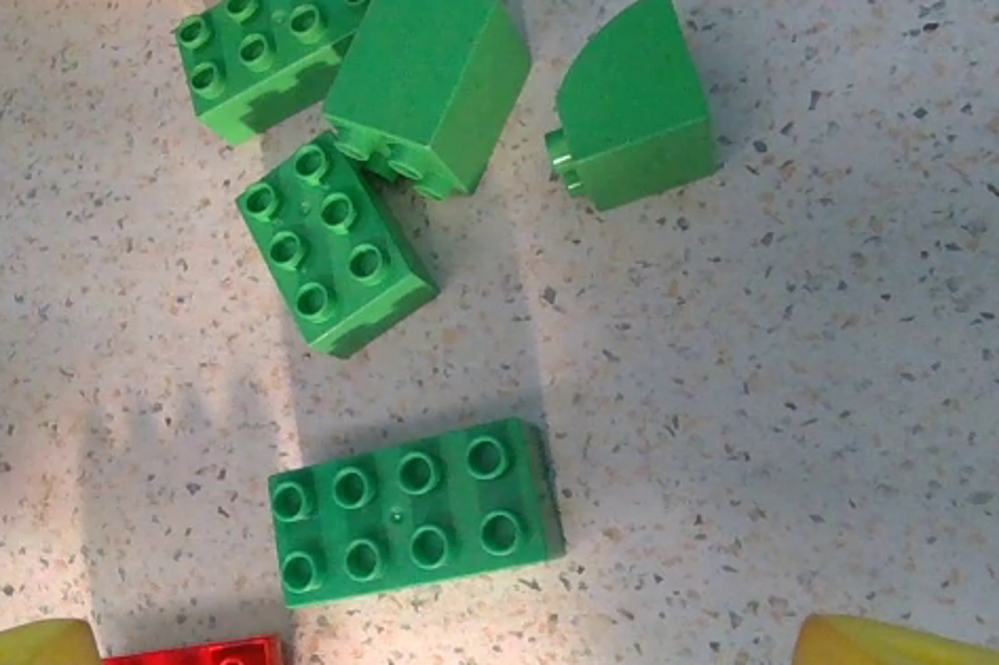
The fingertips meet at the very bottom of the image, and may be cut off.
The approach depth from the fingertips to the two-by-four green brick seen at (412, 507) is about 3.2 in.
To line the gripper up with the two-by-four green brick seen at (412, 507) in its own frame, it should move 0.2 in left and 1.6 in down.
